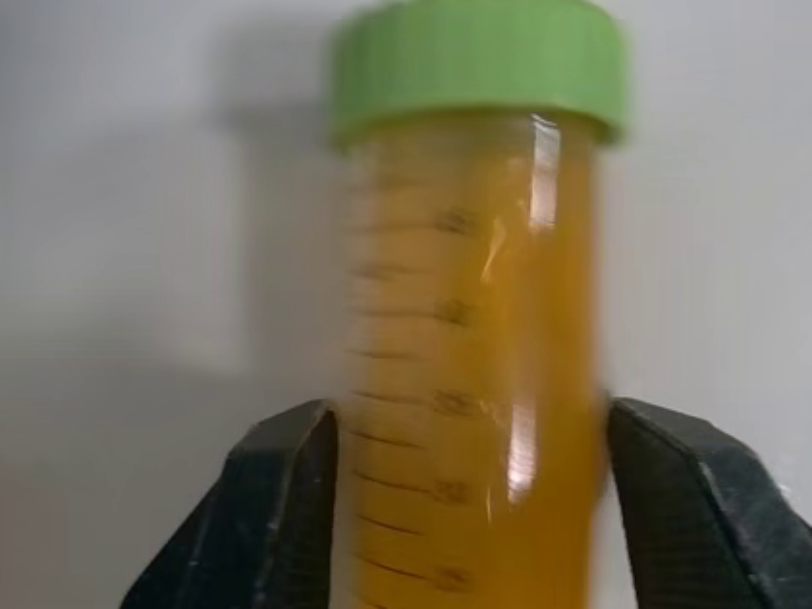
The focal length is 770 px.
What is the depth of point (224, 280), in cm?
10.8
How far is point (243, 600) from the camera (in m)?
0.064
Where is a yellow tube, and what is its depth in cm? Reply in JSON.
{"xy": [473, 407], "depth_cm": 8.9}
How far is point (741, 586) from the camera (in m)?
0.065
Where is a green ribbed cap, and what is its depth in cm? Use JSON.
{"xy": [500, 45], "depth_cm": 8.3}
